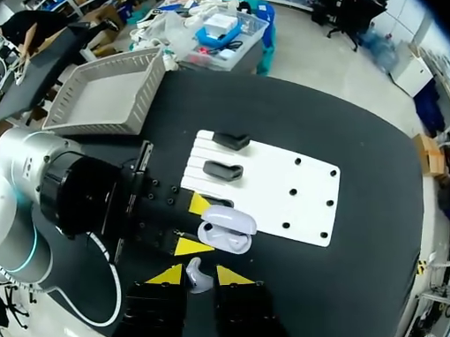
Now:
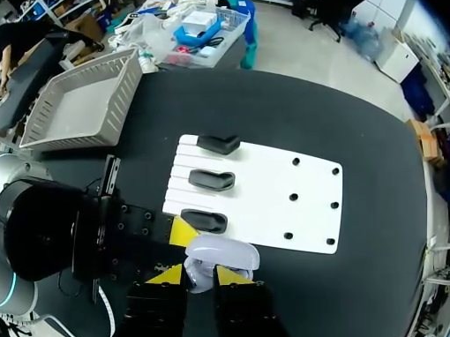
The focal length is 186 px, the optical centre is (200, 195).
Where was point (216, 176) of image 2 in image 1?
[227, 168]
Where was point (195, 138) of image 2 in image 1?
[211, 133]
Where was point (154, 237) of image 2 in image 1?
[177, 206]
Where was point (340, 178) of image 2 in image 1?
[337, 180]
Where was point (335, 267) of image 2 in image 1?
[327, 260]
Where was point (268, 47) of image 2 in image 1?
[285, 51]
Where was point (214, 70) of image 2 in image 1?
[232, 73]
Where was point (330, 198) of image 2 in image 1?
[326, 197]
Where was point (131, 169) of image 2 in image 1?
[152, 157]
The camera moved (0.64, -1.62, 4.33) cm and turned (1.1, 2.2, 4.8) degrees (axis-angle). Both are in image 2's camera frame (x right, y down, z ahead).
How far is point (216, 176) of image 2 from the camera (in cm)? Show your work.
In image 1: (227, 168)
Lens distortion: small
Without the rotation = (227, 168) rotated by (-1.1, -2.2, -4.8) degrees = (218, 170)
Disparity in y = 170 - 176 = -6 px, too small to triangulate
Depth: about 26.4 cm
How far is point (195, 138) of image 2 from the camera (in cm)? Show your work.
In image 1: (211, 133)
Lens distortion: small
Without the rotation = (211, 133) rotated by (-1.1, -2.2, -4.8) degrees = (199, 137)
Disparity in x = 199 - 195 = 4 px, too small to triangulate
Depth: about 31.1 cm
